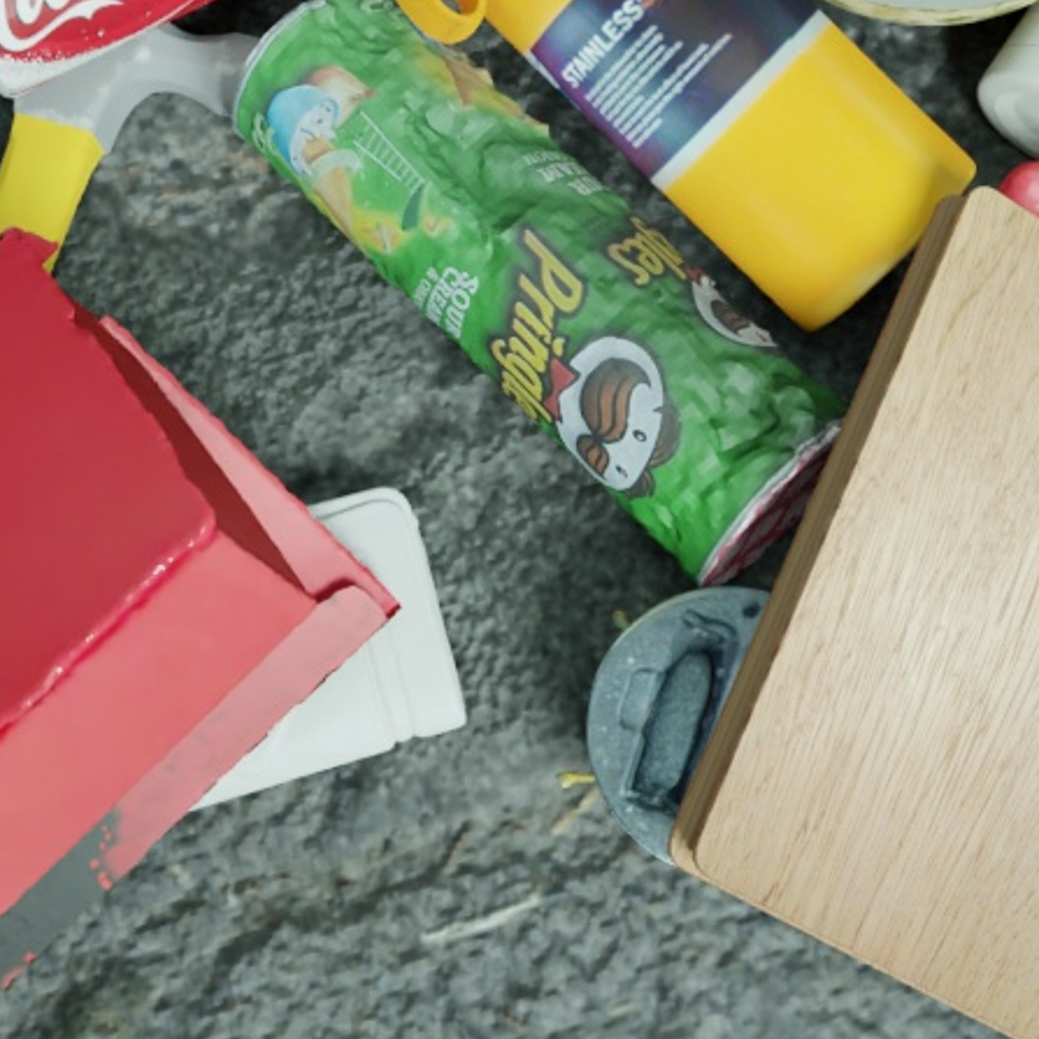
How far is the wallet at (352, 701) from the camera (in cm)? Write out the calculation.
Edges: (197, 802), (464, 724)
Real span ≈ 8.6 cm
Span in the image = √((464 - 197)² + (802 - 724)²) = 278 px
Focal length ≈ 2130 px
Depth = focal length · real span / span in the image = 2130 · 8.6 / 278 = 65.9 cm
